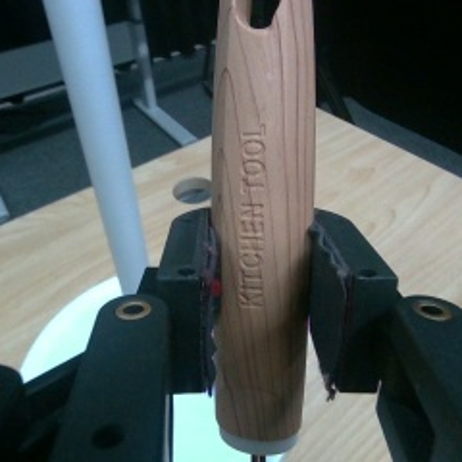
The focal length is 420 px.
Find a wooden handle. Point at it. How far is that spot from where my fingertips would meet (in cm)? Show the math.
Where the fingertips would meet: at (256, 238), depth ≈ 11.2 cm
Wooden handle: at (262, 149), depth ≈ 9.0 cm
Ahead = object depth − fingertip depth = 9.0 − 11.2 = -2.2 cm
Right of the fingertips ≈ -0.1 cm
Down from the fingertips ≈ -2.0 cm
Distance = √(ahead² + right² + down²) = √((-2.2)² + (-0.1)² + (-2.0)²) = 3.0 cm
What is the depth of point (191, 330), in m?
0.078
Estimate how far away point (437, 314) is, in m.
0.073
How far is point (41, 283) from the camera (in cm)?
38.8
